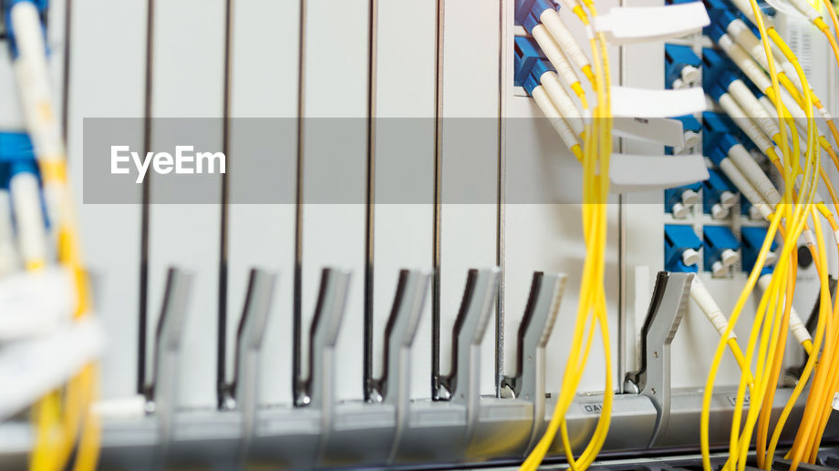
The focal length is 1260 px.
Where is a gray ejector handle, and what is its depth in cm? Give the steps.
Position in the image: (402, 345)
Opposite edges: (388, 457), (413, 269)
Size in pixels = √((413 − 388)² + (457 − 269)²) = 190 px
True size ≈ 5.8 cm
Depth = focal length × true size / size in pixels = 1260 × 5.8 / 190 = 38.5 cm
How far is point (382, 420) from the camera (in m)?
0.382
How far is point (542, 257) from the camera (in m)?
0.426
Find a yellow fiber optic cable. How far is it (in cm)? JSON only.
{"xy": [73, 258], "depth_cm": 33.8}
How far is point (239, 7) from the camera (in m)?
0.396
